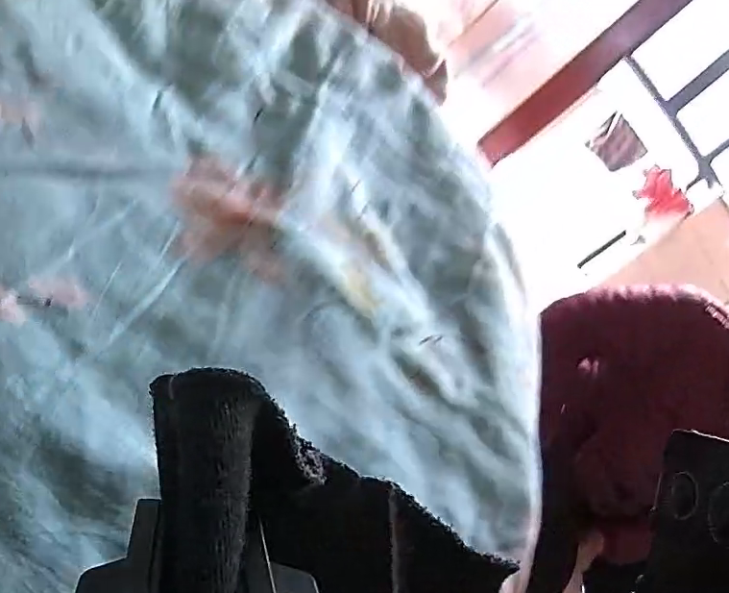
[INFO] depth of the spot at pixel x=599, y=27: 1605 mm.
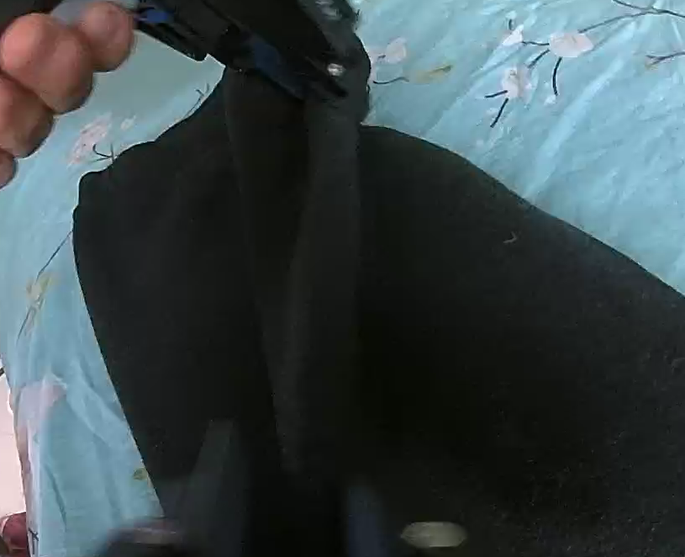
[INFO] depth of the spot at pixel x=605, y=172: 175 mm.
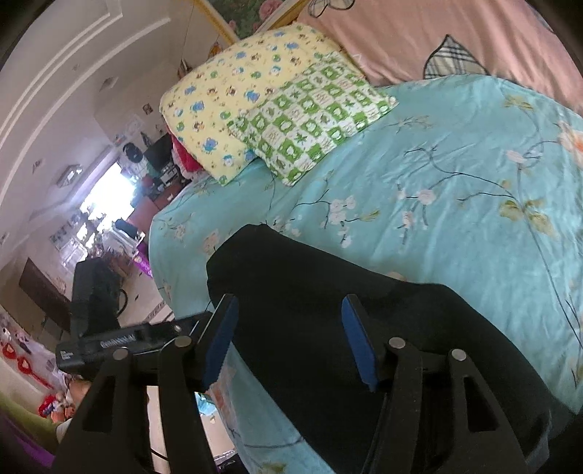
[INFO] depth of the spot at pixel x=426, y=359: 66 mm.
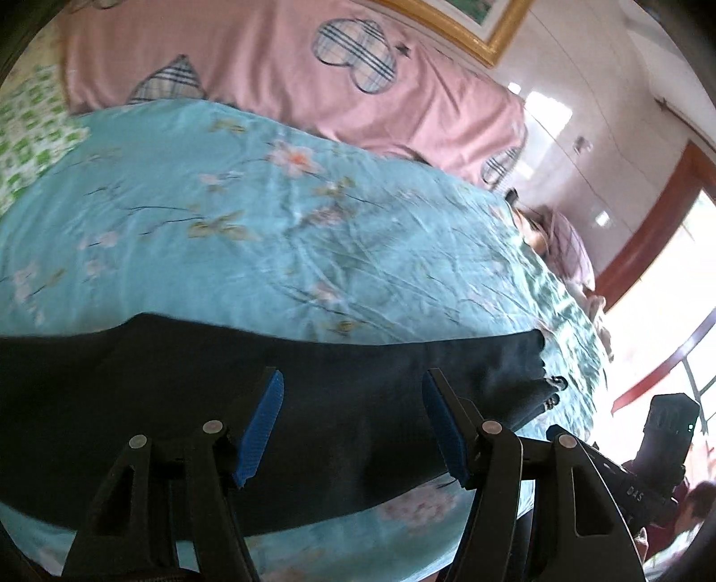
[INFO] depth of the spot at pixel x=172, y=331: 177 mm.
